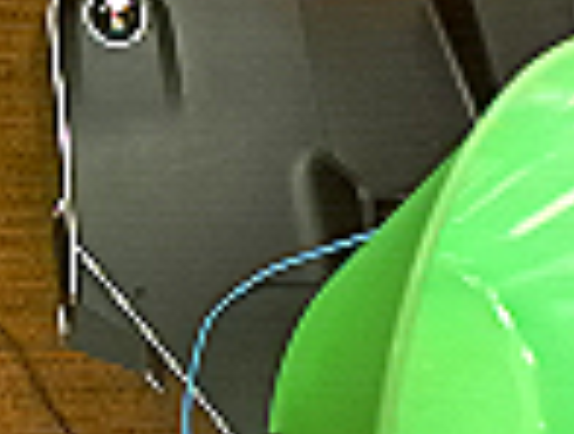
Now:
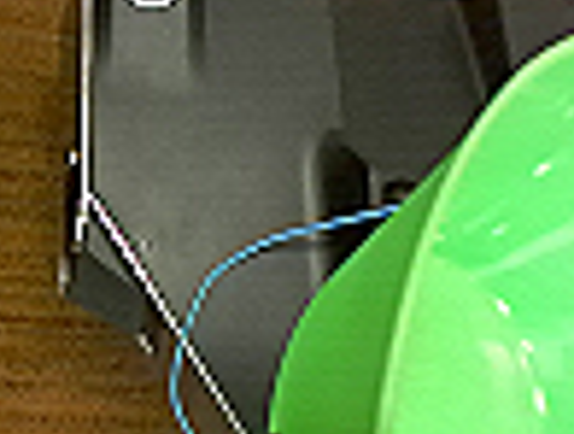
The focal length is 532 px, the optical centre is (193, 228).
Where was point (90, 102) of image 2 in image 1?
[69, 153]
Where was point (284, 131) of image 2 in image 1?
[268, 157]
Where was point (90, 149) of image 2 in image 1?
[75, 202]
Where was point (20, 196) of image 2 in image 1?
[9, 236]
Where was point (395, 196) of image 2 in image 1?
[384, 214]
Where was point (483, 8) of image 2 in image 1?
out of view
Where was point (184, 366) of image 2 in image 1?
[194, 413]
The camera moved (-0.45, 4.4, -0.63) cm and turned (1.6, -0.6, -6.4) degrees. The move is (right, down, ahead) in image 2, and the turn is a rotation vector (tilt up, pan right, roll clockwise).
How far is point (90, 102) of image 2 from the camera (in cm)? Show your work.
Same point in image 1: (69, 153)
Lens distortion: small
Without the rotation = (69, 153) rotated by (-1.6, 0.6, 6.4) degrees = (84, 155)
Parallax in y = 155 − 102 = 53 px
Pixels from centre = 155 − 228 = -73 px
Depth = (focal length × move down − pixels from centre × move ahead) / parallax = (532 × 4.4 − (-73) × (-0.63)) / 53 = (2340.8 − 45.99) / 53 = 2294.81 / 53 = 43.3 cm
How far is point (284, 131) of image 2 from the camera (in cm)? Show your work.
Same point in image 1: (268, 157)
Lens distortion: small
Without the rotation = (268, 157) rotated by (-1.6, 0.6, 6.4) degrees = (280, 181)
Parallax in y = 181 − 131 = 50 px
Pixels from centre = 181 − 228 = -47 px
Depth = (focal length × move down − pixels from centre × move ahead) / parallax = (532 × 4.4 − (-47) × (-0.63)) / 50 = (2340.8 − 29.61) / 50 = 2311.19 / 50 = 46.2 cm
